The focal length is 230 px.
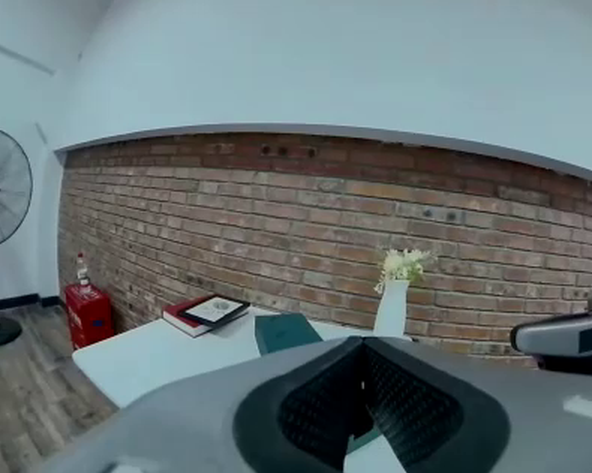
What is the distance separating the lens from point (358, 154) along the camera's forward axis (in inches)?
30.04

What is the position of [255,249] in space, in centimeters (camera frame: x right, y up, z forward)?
(-16.2, -5.1, 92.6)

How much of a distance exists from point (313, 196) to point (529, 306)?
36.60 inches

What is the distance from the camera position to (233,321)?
789 mm

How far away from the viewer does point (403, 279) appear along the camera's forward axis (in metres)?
0.590

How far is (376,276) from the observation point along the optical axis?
0.751 meters

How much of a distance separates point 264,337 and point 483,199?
82.1 centimetres

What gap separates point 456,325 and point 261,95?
1.093 m

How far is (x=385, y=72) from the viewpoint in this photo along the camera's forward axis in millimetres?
584

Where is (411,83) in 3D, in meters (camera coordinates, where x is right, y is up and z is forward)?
(0.335, 0.488, 0.555)

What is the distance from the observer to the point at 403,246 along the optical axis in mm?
714

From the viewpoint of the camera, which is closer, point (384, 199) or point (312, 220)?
point (384, 199)

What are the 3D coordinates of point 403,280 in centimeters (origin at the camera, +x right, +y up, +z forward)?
(30.3, -13.1, 59.0)

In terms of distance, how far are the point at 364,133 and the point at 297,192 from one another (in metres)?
0.327

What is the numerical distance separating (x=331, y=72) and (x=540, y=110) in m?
0.719

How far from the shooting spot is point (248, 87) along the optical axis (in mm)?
769

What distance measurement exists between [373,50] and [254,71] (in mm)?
447

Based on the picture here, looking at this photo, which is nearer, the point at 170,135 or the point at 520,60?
the point at 520,60

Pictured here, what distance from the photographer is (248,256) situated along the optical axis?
36.99 inches

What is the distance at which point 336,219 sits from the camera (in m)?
0.801
